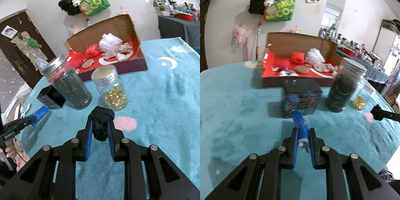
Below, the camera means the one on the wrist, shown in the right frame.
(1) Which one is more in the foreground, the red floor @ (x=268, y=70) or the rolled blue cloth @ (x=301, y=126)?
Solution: The rolled blue cloth.
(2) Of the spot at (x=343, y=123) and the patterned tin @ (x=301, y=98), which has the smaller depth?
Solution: The patterned tin @ (x=301, y=98).
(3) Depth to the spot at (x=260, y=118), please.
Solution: About 17.4 cm.
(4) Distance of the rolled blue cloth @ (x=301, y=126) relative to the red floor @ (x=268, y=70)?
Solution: About 22.3 cm.
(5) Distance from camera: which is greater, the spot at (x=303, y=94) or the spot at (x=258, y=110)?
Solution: The spot at (x=258, y=110).
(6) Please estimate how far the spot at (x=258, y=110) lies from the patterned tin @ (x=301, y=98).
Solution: About 9.8 cm.
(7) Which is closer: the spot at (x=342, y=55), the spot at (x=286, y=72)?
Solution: The spot at (x=286, y=72).
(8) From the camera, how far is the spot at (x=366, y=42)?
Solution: About 124.2 cm.
